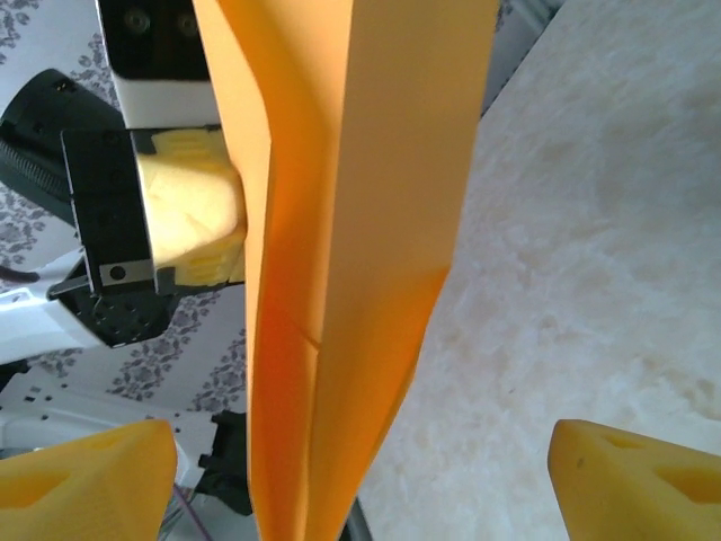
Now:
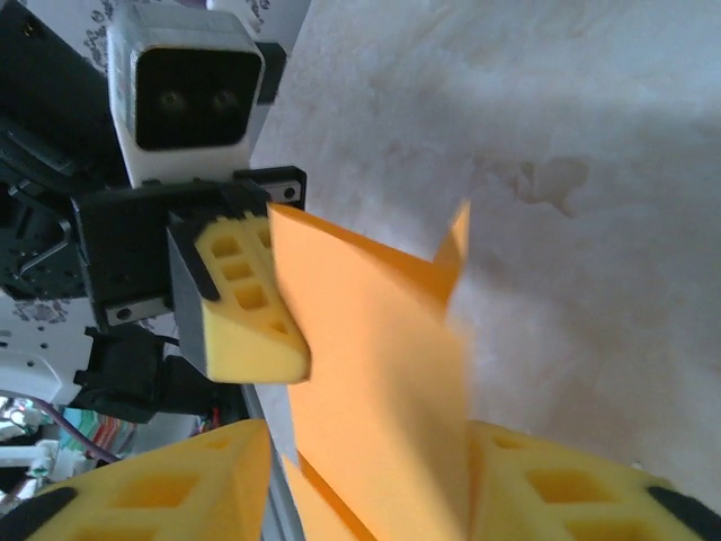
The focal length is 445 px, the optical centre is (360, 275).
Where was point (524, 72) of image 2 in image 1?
[697, 302]
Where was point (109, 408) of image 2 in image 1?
[230, 493]
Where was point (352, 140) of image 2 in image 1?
[497, 300]
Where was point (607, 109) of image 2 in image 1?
out of view
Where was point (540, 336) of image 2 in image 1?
out of view
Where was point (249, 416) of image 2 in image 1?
[351, 533]
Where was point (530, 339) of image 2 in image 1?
out of view
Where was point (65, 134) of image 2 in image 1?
moved
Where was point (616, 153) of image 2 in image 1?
out of view
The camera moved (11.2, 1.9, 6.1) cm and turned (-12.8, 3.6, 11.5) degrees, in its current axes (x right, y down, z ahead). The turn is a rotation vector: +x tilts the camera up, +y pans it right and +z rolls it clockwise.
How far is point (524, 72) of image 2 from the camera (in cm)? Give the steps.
In image 1: (697, 302)
Lens distortion: small
Without the rotation = (697, 302) rotated by (12.8, -3.6, -11.5) degrees = (652, 139)
Disparity in x = 652 - 524 = 128 px
Pixels from centre = 652 - 360 = 292 px
Depth = (focal length * move right - pixels from centre * move ahead) / disparity = (445 * 11.2 - 292 * 6.1) / 128 = (4984 - 1781.2) / 128 = 3202.8 / 128 = 25.0 cm
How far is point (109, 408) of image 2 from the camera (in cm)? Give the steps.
In image 1: (230, 493)
Lens distortion: small
Without the rotation = (230, 493) rotated by (12.8, -3.6, -11.5) degrees = (245, 405)
Disparity in x = 245 - 109 = 136 px
Pixels from centre = 245 - 360 = -115 px
Depth = (focal length * move right - pixels from centre * move ahead) / disparity = (445 * 11.2 - (-115) * 6.1) / 136 = (4984 - (-701.5)) / 136 = 5685.5 / 136 = 41.8 cm
